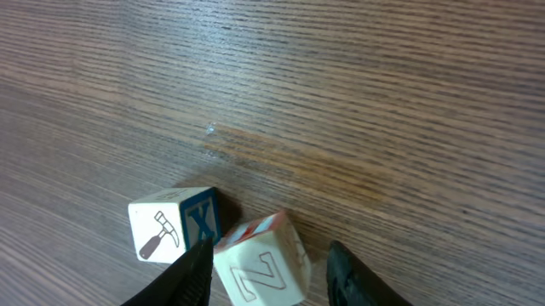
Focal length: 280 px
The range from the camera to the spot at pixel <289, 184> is 13.0 cm.
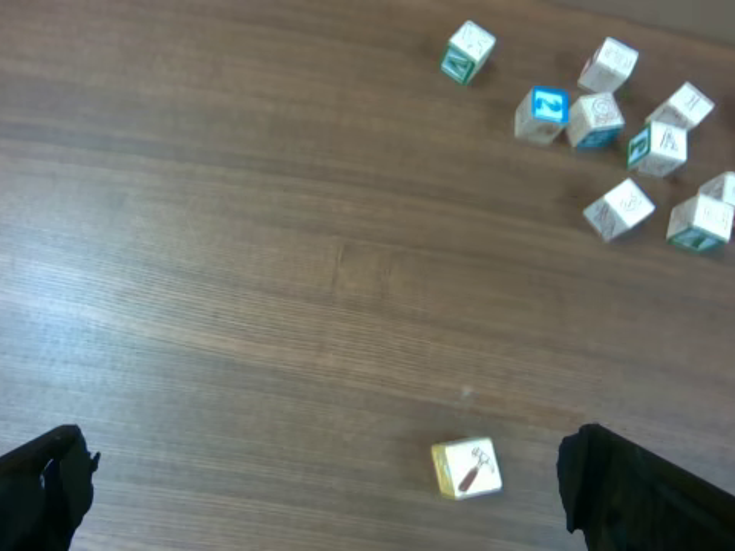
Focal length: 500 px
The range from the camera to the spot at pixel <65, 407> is 30.1 cm.
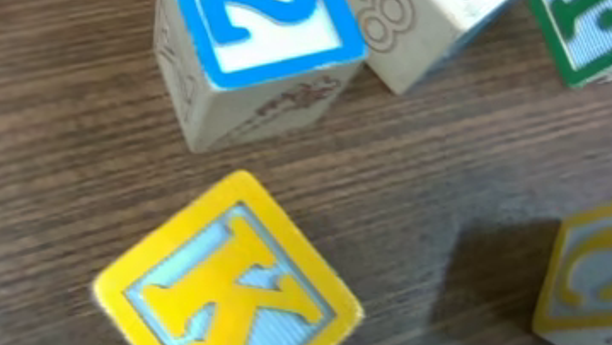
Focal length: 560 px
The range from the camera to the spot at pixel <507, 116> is 14.6 cm.
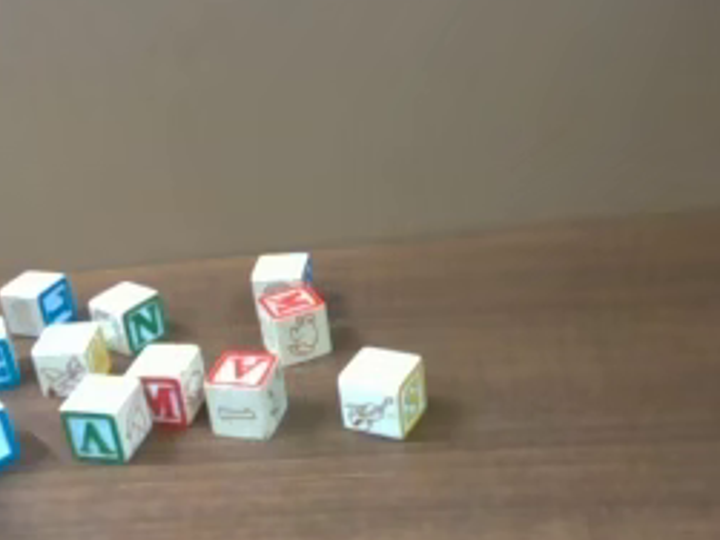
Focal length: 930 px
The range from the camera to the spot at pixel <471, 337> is 50.4 cm.
